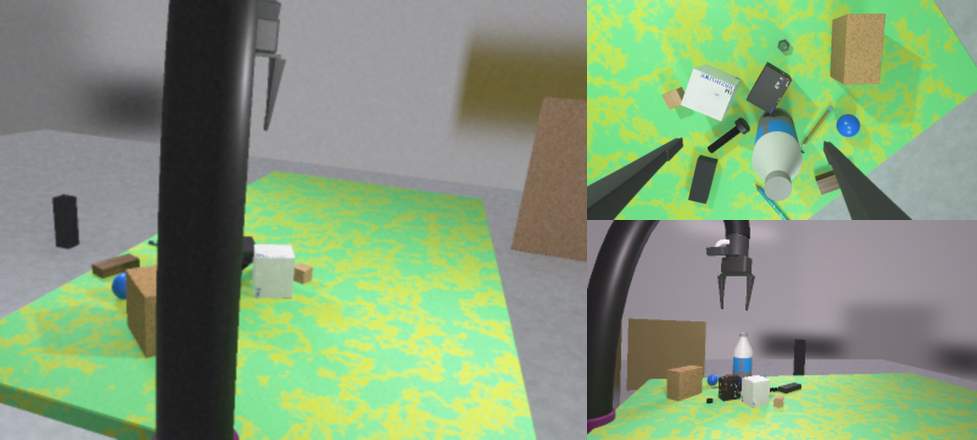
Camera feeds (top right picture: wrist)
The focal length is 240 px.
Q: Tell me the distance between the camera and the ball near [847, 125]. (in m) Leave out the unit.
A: 0.426
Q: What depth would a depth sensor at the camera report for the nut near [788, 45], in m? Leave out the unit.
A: 0.416
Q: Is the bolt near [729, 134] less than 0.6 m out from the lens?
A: Yes
